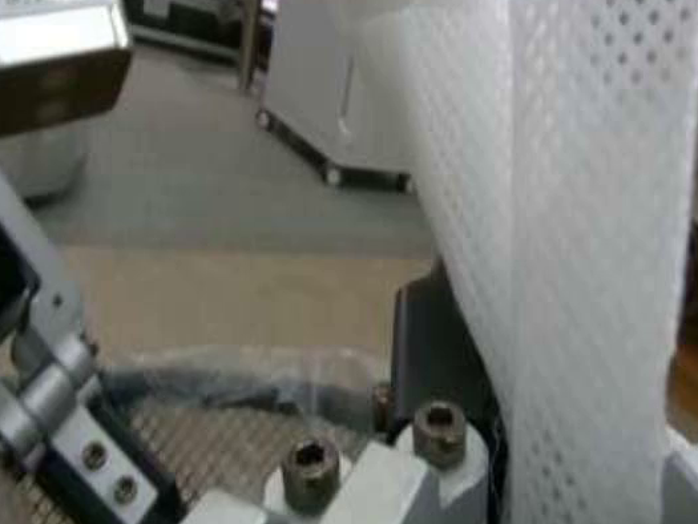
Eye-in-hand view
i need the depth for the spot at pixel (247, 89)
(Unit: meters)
2.813 meters
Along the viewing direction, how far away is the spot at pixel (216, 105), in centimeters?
241.0 centimeters
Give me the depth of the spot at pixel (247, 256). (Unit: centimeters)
136.9 centimeters
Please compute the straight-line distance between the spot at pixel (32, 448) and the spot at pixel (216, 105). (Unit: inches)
91.6 inches
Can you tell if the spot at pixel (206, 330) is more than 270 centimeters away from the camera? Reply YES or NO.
NO
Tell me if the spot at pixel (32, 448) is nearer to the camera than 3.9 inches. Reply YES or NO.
NO
